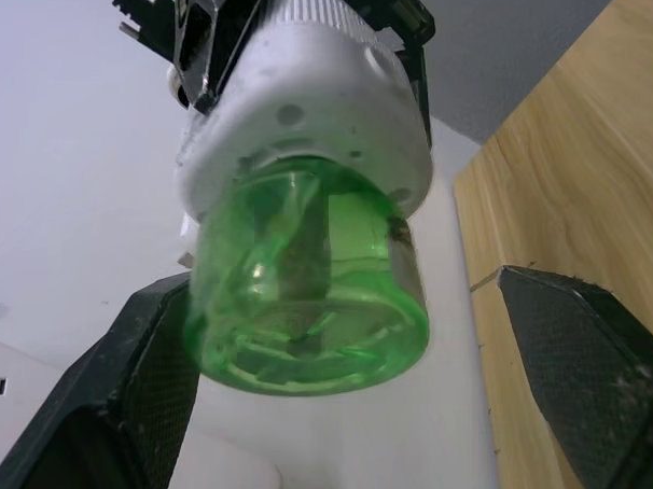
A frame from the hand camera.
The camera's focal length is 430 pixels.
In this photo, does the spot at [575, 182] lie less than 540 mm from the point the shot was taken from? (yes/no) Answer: yes
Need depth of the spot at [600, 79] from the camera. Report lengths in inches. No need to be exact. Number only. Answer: 16
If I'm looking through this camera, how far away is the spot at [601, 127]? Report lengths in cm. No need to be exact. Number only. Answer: 39
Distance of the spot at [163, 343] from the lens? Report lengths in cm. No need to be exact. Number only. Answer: 7
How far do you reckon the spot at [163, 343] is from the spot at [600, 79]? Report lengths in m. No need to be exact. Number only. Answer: 0.49
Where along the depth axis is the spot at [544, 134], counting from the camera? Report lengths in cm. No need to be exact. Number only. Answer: 47
